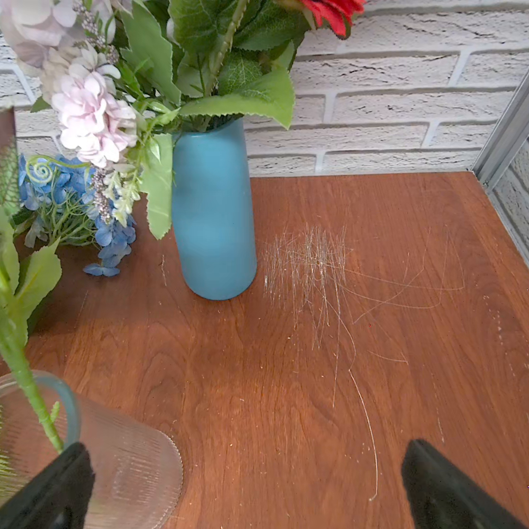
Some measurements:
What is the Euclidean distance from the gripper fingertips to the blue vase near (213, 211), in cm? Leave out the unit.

23.3

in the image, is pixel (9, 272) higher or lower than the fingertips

higher

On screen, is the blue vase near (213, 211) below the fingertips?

no

